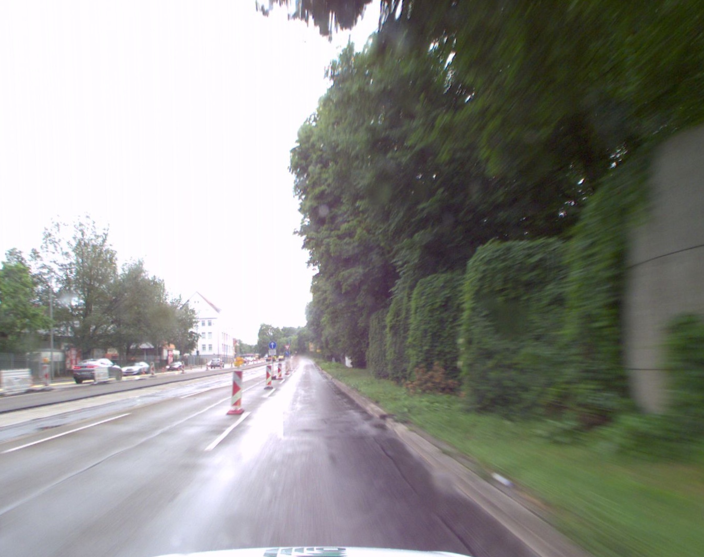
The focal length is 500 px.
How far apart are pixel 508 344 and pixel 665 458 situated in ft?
18.7

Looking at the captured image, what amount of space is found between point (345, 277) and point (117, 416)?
18.8 meters

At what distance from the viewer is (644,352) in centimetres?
764

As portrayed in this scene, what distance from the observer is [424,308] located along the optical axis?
61.1 feet

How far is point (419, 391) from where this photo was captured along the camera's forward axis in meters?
17.8

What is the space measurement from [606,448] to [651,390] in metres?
1.53

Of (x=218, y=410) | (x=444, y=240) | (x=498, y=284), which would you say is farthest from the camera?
(x=444, y=240)

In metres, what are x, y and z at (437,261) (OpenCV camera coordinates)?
(3.13, -0.52, 20.24)

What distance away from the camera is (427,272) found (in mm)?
20829

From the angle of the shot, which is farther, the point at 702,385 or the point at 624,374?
the point at 624,374

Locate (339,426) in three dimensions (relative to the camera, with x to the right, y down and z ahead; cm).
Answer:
(-31, 323, 1083)

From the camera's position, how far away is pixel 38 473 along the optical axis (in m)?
2.58

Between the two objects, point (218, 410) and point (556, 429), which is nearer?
point (556, 429)

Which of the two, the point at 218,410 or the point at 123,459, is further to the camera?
the point at 218,410

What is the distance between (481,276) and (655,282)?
6.76m

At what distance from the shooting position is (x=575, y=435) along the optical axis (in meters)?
7.75

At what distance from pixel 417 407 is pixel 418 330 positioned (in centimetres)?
573

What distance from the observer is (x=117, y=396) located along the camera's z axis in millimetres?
20403

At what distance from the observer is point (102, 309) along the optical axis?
2324 inches

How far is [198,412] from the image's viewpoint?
13.7 meters

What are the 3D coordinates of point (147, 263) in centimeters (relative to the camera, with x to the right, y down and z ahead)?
(-2585, -186, 6156)

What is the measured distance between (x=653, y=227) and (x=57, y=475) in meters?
7.79

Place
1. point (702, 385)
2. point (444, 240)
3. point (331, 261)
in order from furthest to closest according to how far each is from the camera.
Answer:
point (331, 261)
point (444, 240)
point (702, 385)
